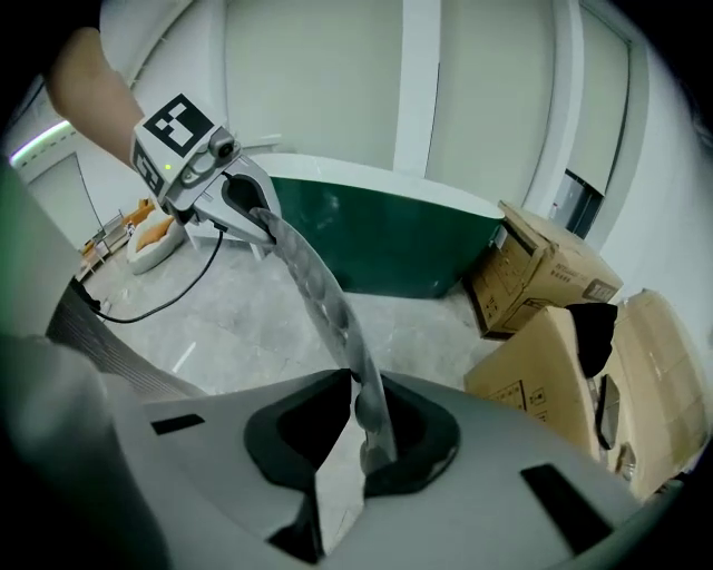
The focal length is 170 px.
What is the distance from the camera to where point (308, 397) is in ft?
0.223

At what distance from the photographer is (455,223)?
52.1 cm

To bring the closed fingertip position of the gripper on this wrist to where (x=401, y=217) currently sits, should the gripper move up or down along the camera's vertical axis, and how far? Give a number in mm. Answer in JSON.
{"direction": "up", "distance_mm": 280}

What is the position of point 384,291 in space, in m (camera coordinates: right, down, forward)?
(0.140, 0.028, 0.858)

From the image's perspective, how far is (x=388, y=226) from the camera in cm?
56.5

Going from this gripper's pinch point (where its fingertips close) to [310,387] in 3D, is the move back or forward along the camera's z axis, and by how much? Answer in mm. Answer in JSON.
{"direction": "back", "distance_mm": 29}

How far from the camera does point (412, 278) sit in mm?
767

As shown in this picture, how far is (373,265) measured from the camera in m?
0.723

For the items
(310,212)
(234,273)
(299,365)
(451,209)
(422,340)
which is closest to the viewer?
(451,209)

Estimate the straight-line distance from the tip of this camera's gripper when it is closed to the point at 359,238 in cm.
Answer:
56.3

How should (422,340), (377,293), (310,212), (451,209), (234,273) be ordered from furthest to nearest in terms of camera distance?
(234,273) > (377,293) > (422,340) > (310,212) > (451,209)

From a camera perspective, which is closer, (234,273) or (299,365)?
(299,365)

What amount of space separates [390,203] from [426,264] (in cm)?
31.7

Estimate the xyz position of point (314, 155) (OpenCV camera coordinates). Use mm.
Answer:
(-330, -1008, 1093)

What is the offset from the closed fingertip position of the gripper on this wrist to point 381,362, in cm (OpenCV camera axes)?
(10.3, 25.5, 53.2)

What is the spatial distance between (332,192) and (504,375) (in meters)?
0.751

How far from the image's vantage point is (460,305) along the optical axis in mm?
853

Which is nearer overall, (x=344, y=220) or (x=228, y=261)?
(x=344, y=220)

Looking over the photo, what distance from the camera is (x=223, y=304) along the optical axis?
819 mm

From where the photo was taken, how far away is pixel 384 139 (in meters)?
0.947

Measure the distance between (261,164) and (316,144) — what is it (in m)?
0.579

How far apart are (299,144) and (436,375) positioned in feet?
5.595

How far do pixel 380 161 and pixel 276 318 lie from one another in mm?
1240

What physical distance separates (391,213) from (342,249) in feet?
0.810

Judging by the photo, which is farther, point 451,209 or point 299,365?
point 299,365

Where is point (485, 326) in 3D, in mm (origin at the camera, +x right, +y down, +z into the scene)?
(620, 200, 696)

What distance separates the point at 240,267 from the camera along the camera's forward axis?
106.4 cm
